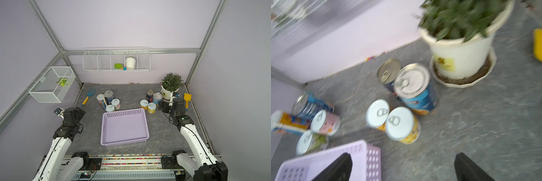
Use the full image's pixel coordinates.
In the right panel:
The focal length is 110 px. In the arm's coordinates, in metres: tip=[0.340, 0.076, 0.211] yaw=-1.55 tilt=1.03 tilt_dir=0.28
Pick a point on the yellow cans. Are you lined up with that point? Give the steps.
Yellow cans: pixel (402, 125)
Where the gripper would land, going straight down: (436, 163)
Offset right in the image ≈ -0.060 m
Offset up in the image ≈ 0.071 m
Image right, in the arm's axes = (cos(yaw), sin(yaw)) = (cos(-1.55), sin(-1.55)) = (0.021, -1.000)
Image up, in the arm's axes = (-sin(yaw), cos(yaw)) = (1.000, 0.021)
Move = offset right × image right + offset up × image up = -0.060 × (0.021, -1.000) + 0.071 × (1.000, 0.021) = (0.070, 0.061) m
Goal = tip + move = (0.340, 0.076) + (0.070, 0.061) = (0.410, 0.137) m
Distance to move = √(0.070² + 0.061²) = 0.093 m
Lined up (within 0.02 m)? 0.093 ≥ 0.02, so no
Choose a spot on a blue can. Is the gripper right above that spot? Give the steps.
Blue can: pixel (415, 87)
Where the gripper would land, going straight down: (436, 163)
Offset right in the image ≈ -0.009 m
Offset up in the image ≈ 0.129 m
Image right, in the arm's axes = (cos(yaw), sin(yaw)) = (cos(-1.55), sin(-1.55)) = (0.021, -1.000)
Image up, in the arm's axes = (-sin(yaw), cos(yaw)) = (1.000, 0.021)
Move = offset right × image right + offset up × image up = -0.009 × (0.021, -1.000) + 0.129 × (1.000, 0.021) = (0.129, 0.012) m
Goal = tip + move = (0.340, 0.076) + (0.129, 0.012) = (0.469, 0.088) m
Distance to move = √(0.129² + 0.012²) = 0.130 m
Lined up (within 0.02 m)? 0.130 ≥ 0.02, so no
